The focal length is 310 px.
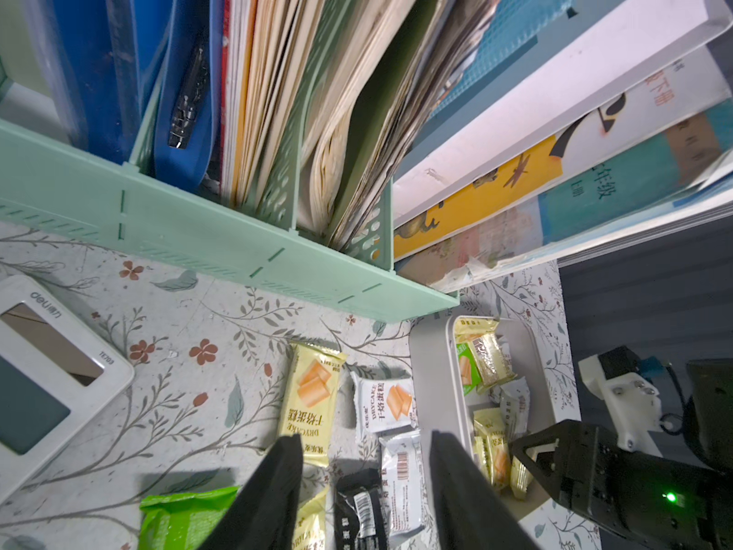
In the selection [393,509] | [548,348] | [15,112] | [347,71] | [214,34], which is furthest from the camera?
[548,348]

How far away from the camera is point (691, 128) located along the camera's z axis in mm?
156

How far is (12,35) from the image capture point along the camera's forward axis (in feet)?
0.518

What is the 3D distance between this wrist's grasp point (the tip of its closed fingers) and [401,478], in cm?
21.7

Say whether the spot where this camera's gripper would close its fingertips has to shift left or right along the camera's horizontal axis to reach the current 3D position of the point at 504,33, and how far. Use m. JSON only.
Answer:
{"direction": "right", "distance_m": 0.058}

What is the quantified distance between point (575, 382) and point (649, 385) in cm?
37.6

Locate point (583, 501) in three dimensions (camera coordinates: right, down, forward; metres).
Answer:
(0.176, 0.172, 0.253)

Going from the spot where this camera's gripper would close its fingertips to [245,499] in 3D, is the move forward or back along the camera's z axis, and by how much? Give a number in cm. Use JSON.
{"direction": "back", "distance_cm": 2.9}

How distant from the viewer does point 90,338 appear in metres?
0.168

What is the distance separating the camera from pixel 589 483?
25.5 centimetres

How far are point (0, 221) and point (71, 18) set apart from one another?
0.125 metres

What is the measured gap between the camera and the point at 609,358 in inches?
12.01

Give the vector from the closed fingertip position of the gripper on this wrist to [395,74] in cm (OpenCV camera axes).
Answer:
(1.5, -14.0, 5.2)

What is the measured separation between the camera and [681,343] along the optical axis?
1.838ft

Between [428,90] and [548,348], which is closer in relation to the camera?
[428,90]

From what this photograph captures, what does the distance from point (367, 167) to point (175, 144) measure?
0.478 ft

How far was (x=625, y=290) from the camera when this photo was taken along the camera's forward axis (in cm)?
65.6

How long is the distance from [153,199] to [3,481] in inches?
5.38

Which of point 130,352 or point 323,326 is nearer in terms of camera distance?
point 130,352

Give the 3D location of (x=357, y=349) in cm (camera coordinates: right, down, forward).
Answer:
(-0.9, 6.7, 29.8)

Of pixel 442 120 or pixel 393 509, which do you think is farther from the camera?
pixel 393 509

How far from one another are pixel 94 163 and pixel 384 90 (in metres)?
0.136

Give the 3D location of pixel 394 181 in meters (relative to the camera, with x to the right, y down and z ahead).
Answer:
(0.024, -0.074, 0.259)

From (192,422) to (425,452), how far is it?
0.722 ft

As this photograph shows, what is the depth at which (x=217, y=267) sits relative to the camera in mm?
218

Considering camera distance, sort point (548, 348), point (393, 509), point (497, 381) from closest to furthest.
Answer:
point (393, 509)
point (497, 381)
point (548, 348)

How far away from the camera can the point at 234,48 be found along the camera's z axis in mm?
132
